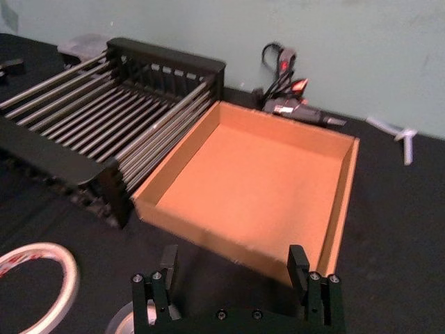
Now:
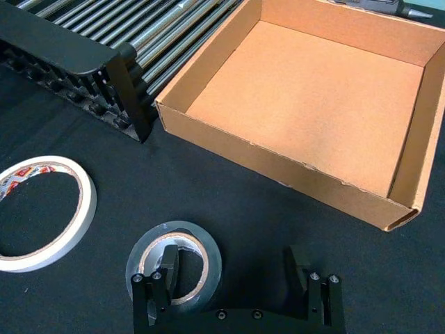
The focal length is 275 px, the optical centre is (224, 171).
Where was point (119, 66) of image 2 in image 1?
[106, 174]
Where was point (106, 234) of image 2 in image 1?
[85, 312]
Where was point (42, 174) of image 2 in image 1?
[30, 260]
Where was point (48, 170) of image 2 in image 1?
[36, 256]
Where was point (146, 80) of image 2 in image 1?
[126, 180]
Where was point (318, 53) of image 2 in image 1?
[263, 150]
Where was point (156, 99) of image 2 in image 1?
[134, 195]
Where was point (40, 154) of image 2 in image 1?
[31, 242]
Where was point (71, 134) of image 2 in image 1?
[59, 223]
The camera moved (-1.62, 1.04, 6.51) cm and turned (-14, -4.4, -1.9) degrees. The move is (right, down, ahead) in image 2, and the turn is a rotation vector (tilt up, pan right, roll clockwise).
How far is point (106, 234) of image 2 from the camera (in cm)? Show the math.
In image 1: (85, 312)
Lens distortion: small
With the camera's turn undone = (85, 312) rotated by (14, 4.4, 1.9) degrees = (118, 228)
Disparity in x = 118 − 106 = 12 px
Pixels from centre = 118 − 224 = -106 px
Depth = (focal length × move right − pixels from centre × move ahead) ÷ disparity = (275 × (-1.62) − (-106) × 6.51) ÷ 12 = (-445.5 − (-690.06)) ÷ 12 = 244.56 ÷ 12 = 20.4 cm
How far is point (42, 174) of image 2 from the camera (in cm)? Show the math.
In image 1: (30, 260)
Lens distortion: small
With the camera's turn undone = (30, 260) rotated by (14, 4.4, 1.9) degrees = (66, 182)
Disparity in x = 66 − 42 = 24 px
Pixels from centre = 66 − 224 = -158 px
Depth = (focal length × move right − pixels from centre × move ahead) ÷ disparity = (275 × (-1.62) − (-158) × 6.51) ÷ 24 = (-445.5 − (-1028.58)) ÷ 24 = 583.08 ÷ 24 = 24.3 cm
